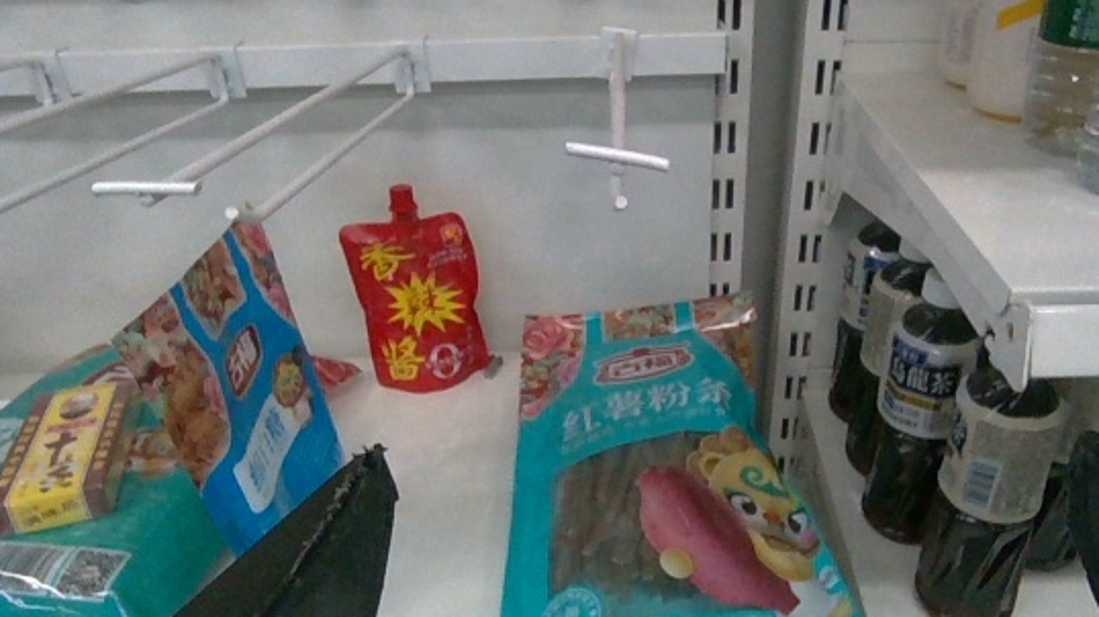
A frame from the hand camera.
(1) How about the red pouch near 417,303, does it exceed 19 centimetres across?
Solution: No.
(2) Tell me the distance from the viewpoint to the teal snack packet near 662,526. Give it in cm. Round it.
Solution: That's 48 centimetres.
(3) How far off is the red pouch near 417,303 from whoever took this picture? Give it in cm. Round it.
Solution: That's 65 centimetres.
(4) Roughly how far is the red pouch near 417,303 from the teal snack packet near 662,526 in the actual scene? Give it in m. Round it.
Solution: Somewhere around 0.29 metres.
